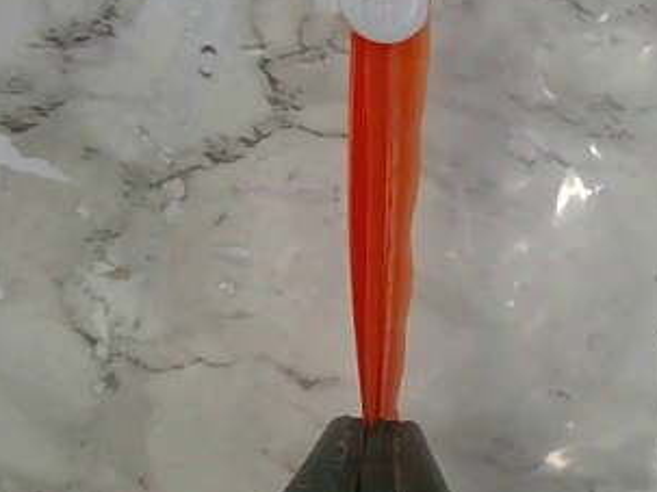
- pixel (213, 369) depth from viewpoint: 7.4 in
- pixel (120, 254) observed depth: 7.4 in
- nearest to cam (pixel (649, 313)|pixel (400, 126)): pixel (400, 126)
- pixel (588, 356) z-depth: 6.7 in
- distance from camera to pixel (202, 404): 7.4 in
